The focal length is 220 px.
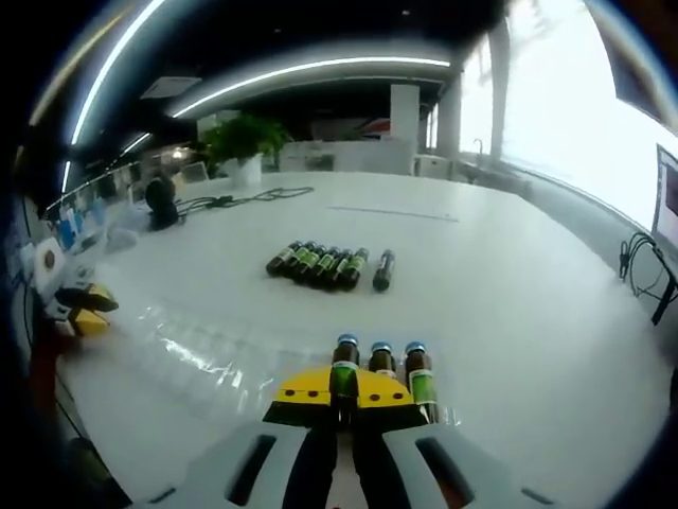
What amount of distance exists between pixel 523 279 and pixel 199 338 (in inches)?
15.56

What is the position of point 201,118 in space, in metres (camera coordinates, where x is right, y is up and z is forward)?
(-3.688, 3.527, 3.828)

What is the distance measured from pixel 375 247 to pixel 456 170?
230.8 cm

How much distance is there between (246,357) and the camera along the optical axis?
15.6cm

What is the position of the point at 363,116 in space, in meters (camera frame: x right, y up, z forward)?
(0.324, 3.229, 4.288)

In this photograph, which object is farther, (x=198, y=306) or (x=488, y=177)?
(x=488, y=177)

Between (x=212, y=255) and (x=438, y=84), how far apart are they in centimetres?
529.0

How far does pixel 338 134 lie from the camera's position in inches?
176.96

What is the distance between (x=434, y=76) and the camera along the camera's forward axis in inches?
124.87

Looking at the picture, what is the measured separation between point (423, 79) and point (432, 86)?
349 millimetres

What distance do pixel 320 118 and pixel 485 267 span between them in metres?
5.270

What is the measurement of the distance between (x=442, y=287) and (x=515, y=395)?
14.7 centimetres

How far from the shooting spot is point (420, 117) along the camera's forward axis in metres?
4.186

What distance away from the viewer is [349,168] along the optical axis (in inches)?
58.48

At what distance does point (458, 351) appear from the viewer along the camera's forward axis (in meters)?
0.160

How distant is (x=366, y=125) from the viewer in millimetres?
4380

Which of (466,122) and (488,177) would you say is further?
(466,122)

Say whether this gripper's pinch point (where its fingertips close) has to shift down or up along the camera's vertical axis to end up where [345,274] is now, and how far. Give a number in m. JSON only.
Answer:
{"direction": "up", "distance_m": 0.040}

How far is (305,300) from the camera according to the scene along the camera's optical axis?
0.729 ft

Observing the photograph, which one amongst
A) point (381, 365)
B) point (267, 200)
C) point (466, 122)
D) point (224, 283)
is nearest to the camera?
point (381, 365)

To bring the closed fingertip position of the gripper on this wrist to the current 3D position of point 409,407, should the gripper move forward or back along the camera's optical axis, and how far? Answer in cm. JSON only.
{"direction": "back", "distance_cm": 5.8}

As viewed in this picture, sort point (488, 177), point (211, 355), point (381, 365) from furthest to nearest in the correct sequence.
1. point (488, 177)
2. point (211, 355)
3. point (381, 365)

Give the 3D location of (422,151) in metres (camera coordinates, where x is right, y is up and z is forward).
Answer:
(1.649, 2.459, 4.463)

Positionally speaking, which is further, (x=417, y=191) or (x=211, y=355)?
(x=417, y=191)

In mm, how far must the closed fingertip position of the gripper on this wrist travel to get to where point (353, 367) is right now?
20

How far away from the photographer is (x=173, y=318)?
0.184 m

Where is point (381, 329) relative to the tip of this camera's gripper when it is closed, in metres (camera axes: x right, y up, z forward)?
(0.017, -0.006, 0.060)
